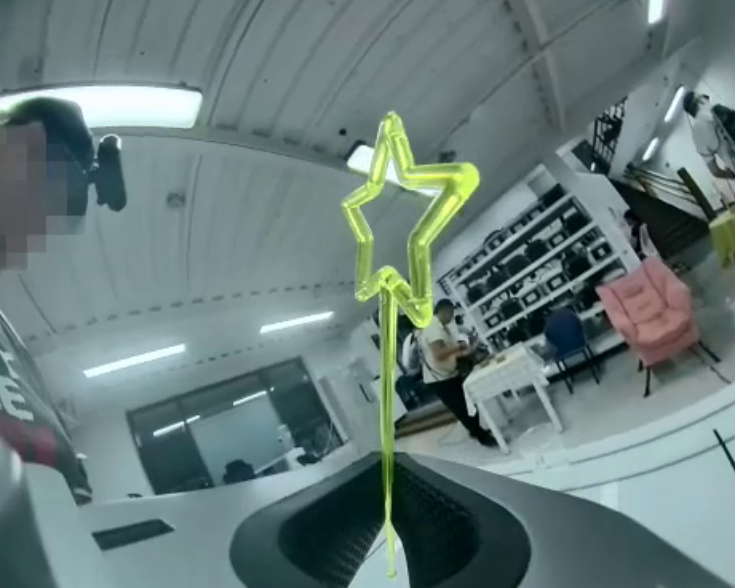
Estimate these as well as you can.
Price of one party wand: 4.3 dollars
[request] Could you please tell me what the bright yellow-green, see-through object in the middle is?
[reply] It is a star-shaped wand with a hollow outline and a thin stick.
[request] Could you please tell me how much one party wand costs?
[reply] One party wand costs 4.3 dollars.
[request] Estimate how far the outlined star at pixel 405,218 lies from the spot at 219,358 in the physical scene. Answer in a sentence.
[reply] The segment joining the spot at 219,358 and the outlined star at pixel 405,218 has a length of 4.1 m.
[request] How far is the spot at 345,243 from me, looking through this camera? Answer in a sentence.
[reply] From where the picture was taken, the spot at 345,243 is about 3.2 m away.
[request] i need the depth for the outlined star at pixel 405,218
Answer in a sentence.
[reply] Along the camera's viewing axis, the outlined star at pixel 405,218 is 3.1 m out.
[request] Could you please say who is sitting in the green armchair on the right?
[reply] The armchair is pink, and it's empty.
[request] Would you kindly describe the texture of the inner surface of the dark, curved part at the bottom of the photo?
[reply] A fine grid of small bumps
[request] Could you estimate how far the spot at 221,344 is from the camera? Answer in a sentence.
[reply] From the lens, the spot at 221,344 is about 3.7 m away.
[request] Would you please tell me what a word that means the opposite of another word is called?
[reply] It is called an antonym.
